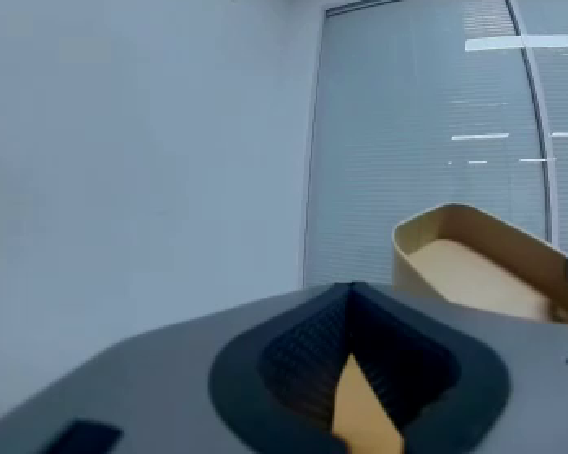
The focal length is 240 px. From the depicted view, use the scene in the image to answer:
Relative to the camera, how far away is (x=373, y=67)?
95.3 cm

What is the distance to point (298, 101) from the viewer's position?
3.759ft

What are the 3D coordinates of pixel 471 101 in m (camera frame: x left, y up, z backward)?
(-0.762, 0.495, -0.725)

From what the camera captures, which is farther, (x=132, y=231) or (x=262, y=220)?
(x=262, y=220)

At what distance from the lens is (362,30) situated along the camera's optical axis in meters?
0.97

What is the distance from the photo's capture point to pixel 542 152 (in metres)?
0.58

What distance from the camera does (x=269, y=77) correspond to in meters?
1.15

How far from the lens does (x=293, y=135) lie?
1.16 meters

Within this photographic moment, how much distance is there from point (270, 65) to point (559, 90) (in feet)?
4.65

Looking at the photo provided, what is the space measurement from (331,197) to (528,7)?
1.39 meters

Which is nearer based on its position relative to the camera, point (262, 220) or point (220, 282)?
point (220, 282)

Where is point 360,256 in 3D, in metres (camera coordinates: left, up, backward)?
(-0.321, -0.134, -1.033)

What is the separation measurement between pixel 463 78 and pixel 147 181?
129.1 cm

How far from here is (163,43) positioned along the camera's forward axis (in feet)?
2.30

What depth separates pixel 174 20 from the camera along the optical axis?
2.310ft

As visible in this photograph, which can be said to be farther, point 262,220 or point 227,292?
point 262,220

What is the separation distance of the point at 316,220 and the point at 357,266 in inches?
10.94

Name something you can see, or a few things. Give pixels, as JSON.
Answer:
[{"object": "tray", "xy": [485, 262]}]
